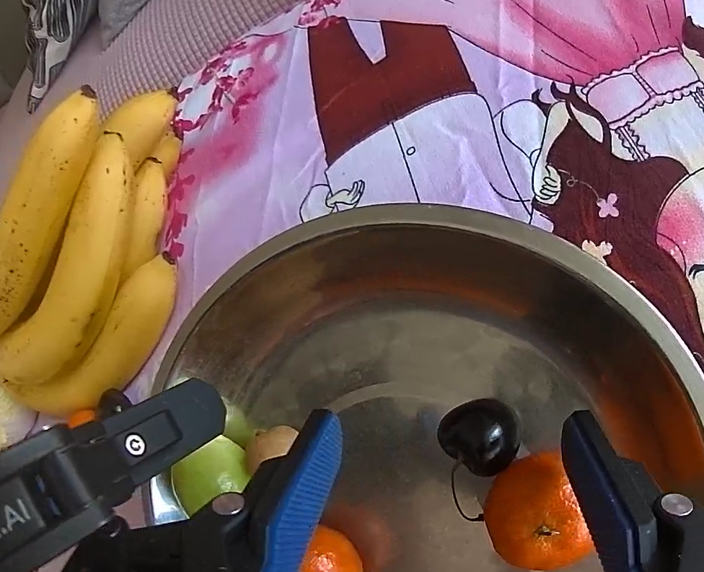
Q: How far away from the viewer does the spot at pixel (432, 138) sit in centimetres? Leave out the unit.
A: 19.0
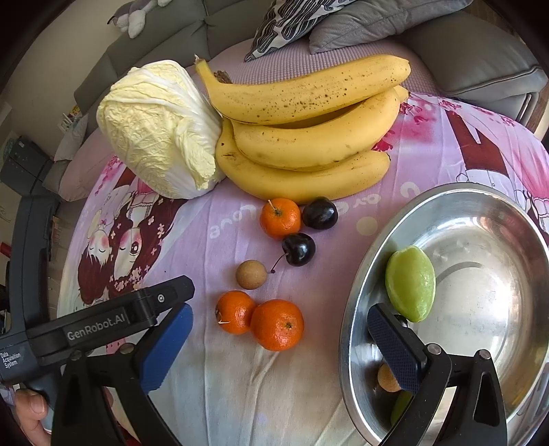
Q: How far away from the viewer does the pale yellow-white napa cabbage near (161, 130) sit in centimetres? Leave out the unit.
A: 12.8
